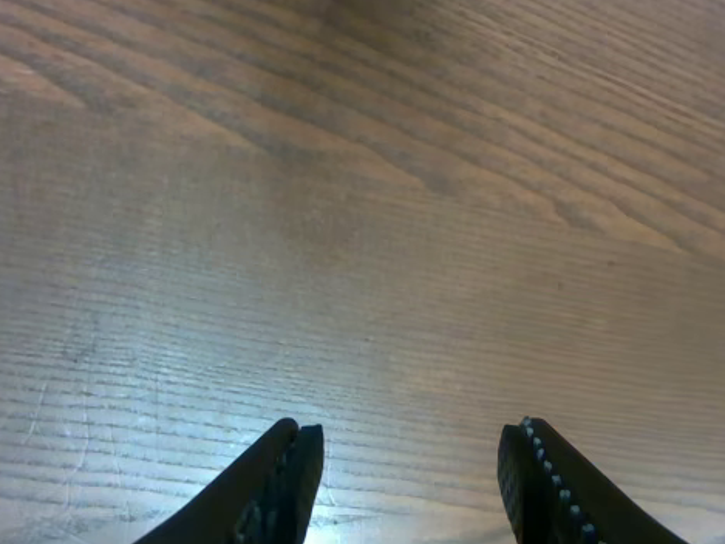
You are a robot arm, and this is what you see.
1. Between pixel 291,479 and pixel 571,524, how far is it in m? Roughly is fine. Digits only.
0.05
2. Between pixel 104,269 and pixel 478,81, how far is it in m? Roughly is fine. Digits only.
0.21
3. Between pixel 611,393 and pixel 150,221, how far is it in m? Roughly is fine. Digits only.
0.28
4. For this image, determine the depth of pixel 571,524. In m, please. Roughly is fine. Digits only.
0.07
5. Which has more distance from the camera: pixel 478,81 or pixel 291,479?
pixel 478,81
